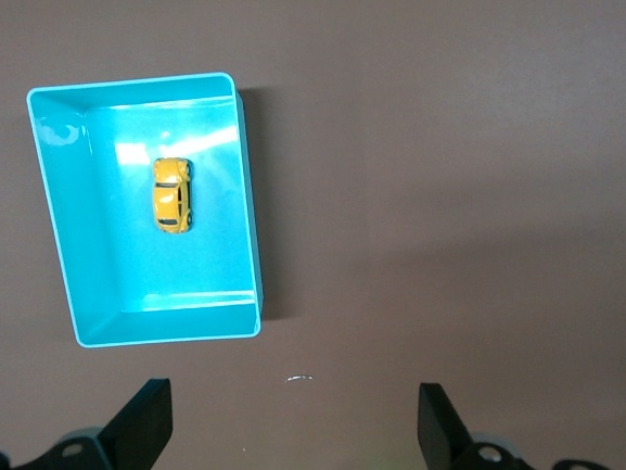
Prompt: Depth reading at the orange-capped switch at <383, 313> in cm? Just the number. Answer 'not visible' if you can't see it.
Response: not visible

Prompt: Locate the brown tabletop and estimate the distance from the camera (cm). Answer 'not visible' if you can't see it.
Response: <460, 199>, 60.4 centimeters

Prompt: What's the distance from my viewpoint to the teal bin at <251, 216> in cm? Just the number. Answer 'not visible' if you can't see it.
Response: 55.2

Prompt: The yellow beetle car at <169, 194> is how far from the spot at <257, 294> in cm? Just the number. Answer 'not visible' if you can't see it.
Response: 18.2

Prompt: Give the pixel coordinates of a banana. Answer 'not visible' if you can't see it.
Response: not visible

